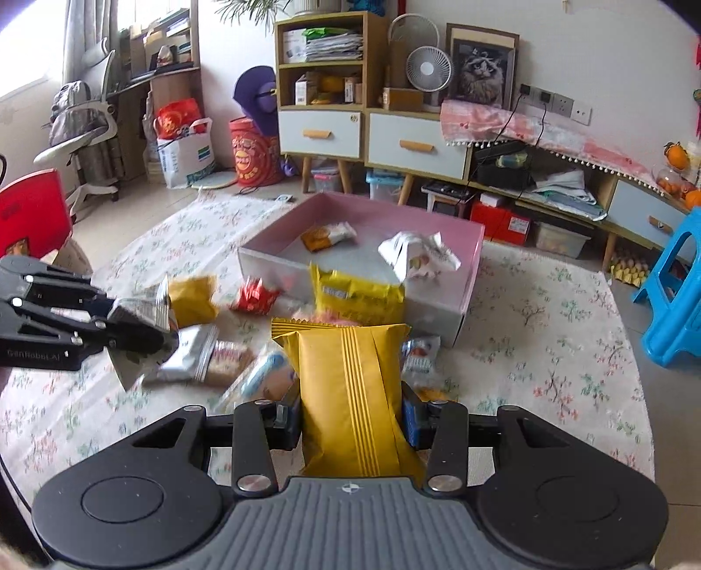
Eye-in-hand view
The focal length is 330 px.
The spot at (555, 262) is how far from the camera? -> about 16.7 in
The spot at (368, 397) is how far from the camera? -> about 4.5 in
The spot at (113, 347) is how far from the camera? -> about 6.1 in
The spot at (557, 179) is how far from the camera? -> about 35.4 in
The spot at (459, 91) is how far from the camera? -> about 40.3 in
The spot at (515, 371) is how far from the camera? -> about 10.9 in
